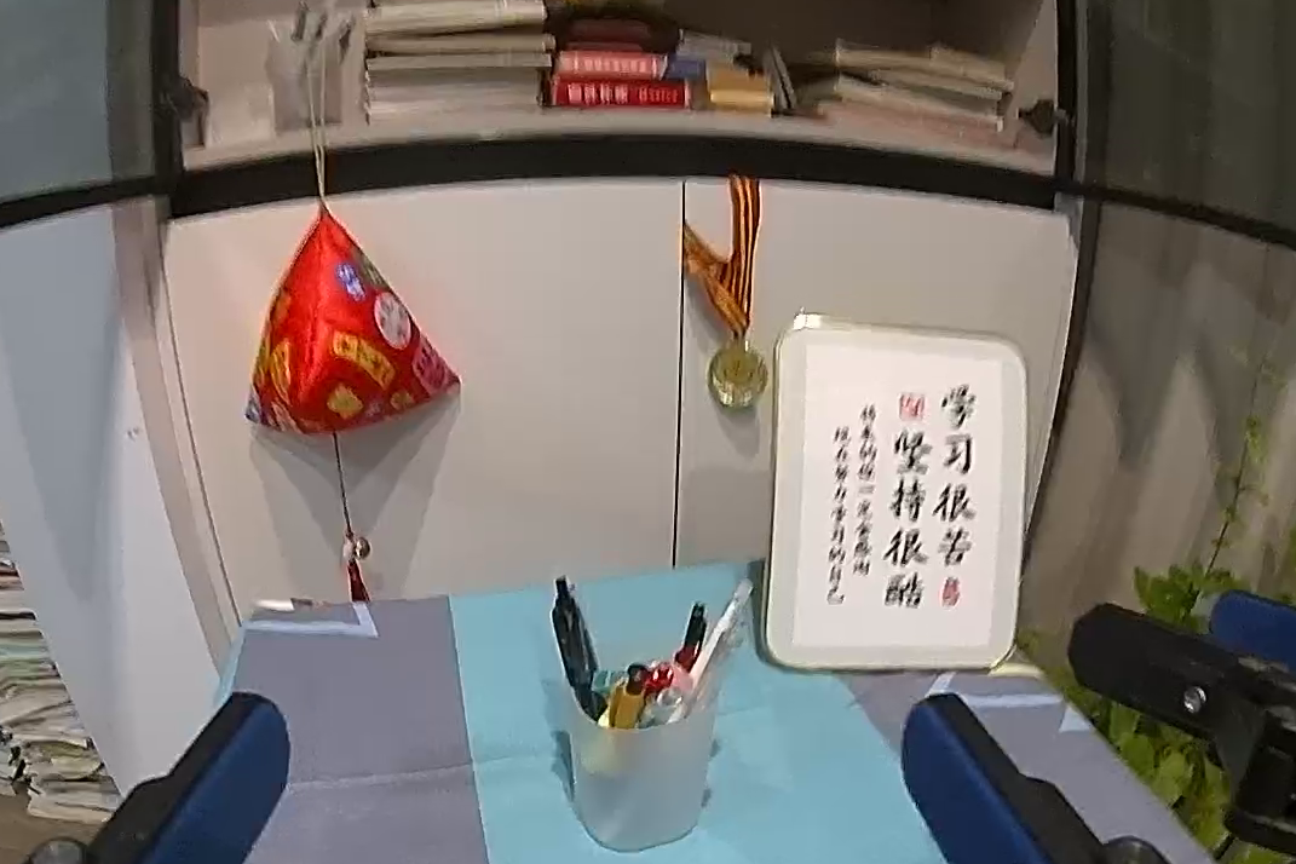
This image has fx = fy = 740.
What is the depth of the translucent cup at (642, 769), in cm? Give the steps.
Real size ≈ 6.8 cm
Edge pixels: (571, 771), (707, 768)
Apparent size = √((707 - 571)² + (771 - 768)²) = 136 px
Distance = focal length · real size / apparent size = 740 · 6.8 / 136 = 37.0 cm
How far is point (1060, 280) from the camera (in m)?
0.796
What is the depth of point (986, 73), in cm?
77.8
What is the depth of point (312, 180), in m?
0.633
